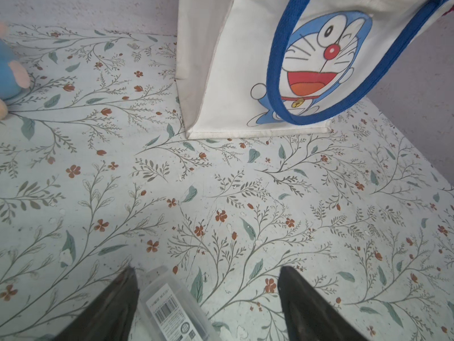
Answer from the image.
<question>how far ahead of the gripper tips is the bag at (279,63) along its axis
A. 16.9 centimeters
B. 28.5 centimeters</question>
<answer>A. 16.9 centimeters</answer>
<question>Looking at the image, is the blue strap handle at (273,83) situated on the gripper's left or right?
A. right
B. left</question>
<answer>A. right</answer>
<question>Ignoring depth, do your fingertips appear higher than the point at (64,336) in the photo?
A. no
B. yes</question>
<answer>B. yes</answer>
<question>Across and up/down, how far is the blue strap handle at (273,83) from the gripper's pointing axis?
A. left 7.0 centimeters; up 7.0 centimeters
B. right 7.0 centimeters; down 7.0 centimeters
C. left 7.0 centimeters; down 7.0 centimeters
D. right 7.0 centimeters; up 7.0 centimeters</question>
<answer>D. right 7.0 centimeters; up 7.0 centimeters</answer>
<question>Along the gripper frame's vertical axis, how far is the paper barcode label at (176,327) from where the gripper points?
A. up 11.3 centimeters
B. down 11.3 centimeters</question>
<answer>B. down 11.3 centimeters</answer>
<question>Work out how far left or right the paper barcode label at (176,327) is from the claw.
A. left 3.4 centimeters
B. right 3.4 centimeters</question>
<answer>A. left 3.4 centimeters</answer>
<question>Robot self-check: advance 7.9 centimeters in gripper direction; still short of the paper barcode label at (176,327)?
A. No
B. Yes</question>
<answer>A. No</answer>
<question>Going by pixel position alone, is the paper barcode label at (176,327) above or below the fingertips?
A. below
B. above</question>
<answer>A. below</answer>
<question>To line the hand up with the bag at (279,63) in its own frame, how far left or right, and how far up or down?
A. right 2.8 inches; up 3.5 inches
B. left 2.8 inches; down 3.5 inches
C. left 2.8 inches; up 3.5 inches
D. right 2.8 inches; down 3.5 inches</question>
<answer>A. right 2.8 inches; up 3.5 inches</answer>
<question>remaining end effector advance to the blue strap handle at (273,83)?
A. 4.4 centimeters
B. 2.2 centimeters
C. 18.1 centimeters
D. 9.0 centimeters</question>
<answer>C. 18.1 centimeters</answer>
